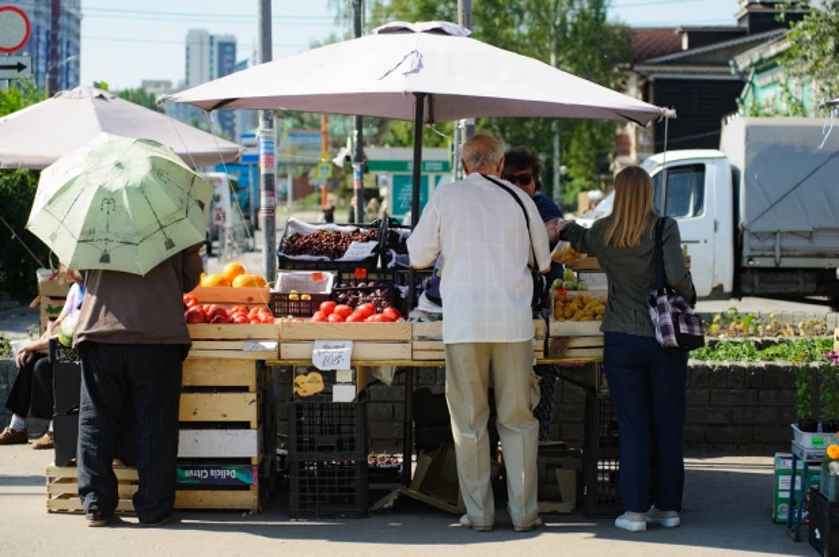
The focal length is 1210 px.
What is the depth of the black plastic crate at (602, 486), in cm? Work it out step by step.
Opposite edges: (602, 455), (602, 517)
Real span ≈ 35.6 cm
Span in pixels = 517 - 455 = 62 px
Distance from the camera = focal length × real span / span in pixels = 1210 × 35.6 / 62 = 694.8 cm
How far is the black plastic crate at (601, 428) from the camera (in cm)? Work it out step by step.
Opposite edges: (603, 393), (601, 454)
Real span ≈ 36.1 cm
Span in pixels = √((603 - 601)² + (454 - 393)²) = 61 px
Distance from the camera = focal length × real span / span in pixels = 1210 × 36.1 / 61 = 716.1 cm
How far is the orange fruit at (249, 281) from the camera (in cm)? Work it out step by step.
Opposite edges: (232, 282), (266, 282)
Real span ≈ 23.8 cm
Span in pixels = 266 - 232 = 34 px
Distance from the camera = focal length × real span / span in pixels = 1210 × 23.8 / 34 = 847.0 cm
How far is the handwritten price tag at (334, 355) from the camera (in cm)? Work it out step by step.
Opposite edges: (311, 355), (351, 355)
Real span ≈ 22.6 cm
Span in pixels = 351 - 311 = 40 px
Distance from the camera = focal length × real span / span in pixels = 1210 × 22.6 / 40 = 683.6 cm
